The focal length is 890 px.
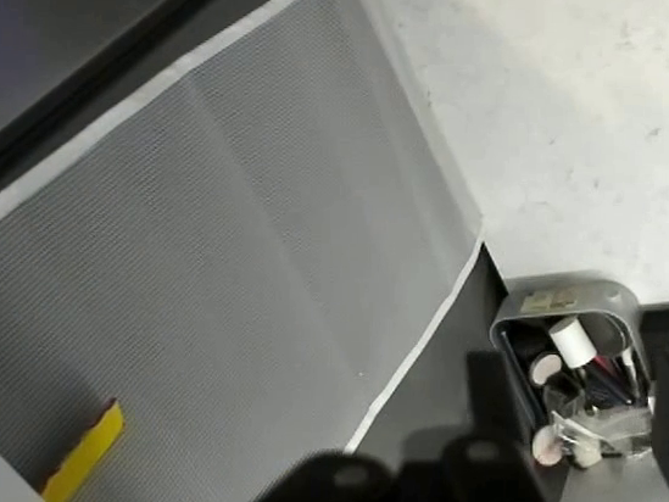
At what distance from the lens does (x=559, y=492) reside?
3.238 ft

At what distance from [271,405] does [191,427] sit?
2.91 inches

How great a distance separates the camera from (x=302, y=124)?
676 mm

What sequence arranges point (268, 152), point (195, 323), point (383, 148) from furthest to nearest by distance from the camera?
point (383, 148) → point (268, 152) → point (195, 323)

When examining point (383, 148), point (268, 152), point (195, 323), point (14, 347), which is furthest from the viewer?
point (383, 148)

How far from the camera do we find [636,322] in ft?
2.964

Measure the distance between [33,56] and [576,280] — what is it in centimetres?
59.3

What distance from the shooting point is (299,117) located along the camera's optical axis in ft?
2.211

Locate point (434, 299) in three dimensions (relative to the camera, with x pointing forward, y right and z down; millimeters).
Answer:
(803, 91, 44)

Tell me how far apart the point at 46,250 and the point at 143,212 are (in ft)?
0.232

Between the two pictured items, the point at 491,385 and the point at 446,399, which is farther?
the point at 446,399

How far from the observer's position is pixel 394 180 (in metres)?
0.763

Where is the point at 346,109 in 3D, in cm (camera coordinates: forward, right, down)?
(71.6, 1.1, -11.1)

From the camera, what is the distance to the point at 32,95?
0.544 m

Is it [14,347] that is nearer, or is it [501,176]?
[14,347]

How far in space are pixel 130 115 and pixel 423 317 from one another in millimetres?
330

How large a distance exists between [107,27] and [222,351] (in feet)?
0.724

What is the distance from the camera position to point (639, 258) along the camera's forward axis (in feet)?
2.886

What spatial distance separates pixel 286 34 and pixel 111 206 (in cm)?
20.6

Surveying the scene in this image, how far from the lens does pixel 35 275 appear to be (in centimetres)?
49.7

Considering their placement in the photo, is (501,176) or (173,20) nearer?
(173,20)

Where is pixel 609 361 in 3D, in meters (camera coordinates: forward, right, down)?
(0.927, 0.294, 0.118)

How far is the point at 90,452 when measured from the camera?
0.485 metres
